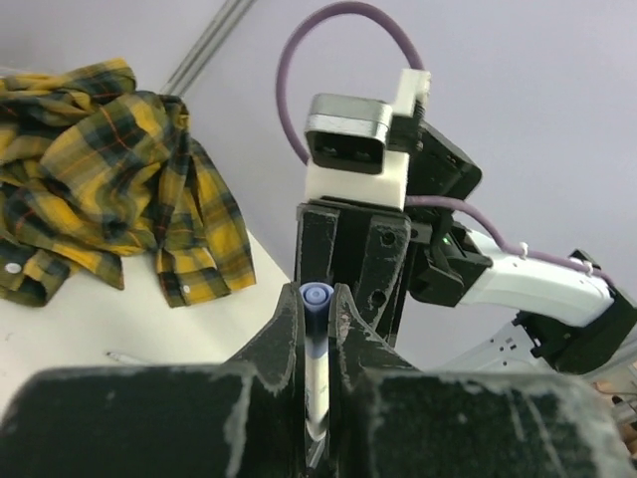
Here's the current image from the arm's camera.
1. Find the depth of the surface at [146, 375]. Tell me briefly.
About 1.3 inches from the camera.
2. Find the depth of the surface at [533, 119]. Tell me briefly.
About 27.6 inches from the camera.
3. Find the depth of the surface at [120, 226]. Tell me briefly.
About 19.6 inches from the camera.
